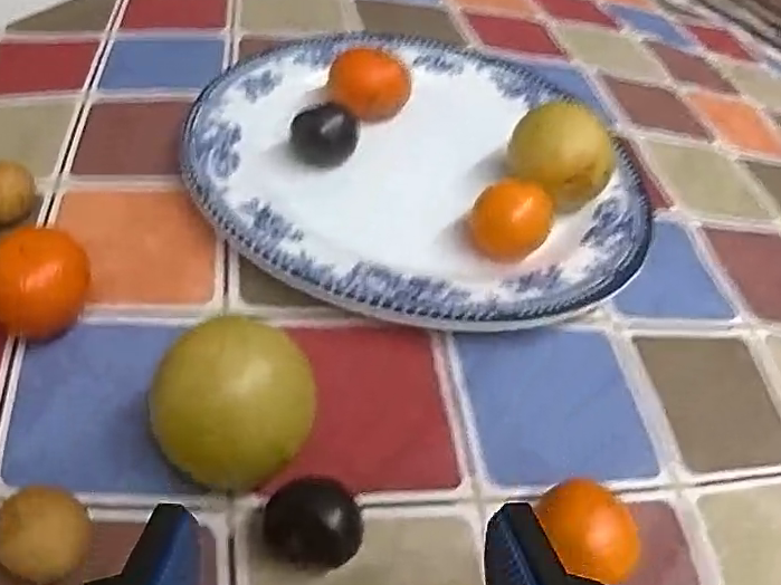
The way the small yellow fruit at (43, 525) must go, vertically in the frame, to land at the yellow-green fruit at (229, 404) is up.
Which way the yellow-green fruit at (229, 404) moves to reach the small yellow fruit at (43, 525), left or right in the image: left.
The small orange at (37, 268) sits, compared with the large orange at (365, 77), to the left in the photo.
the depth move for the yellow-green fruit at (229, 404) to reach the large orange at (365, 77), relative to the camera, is farther
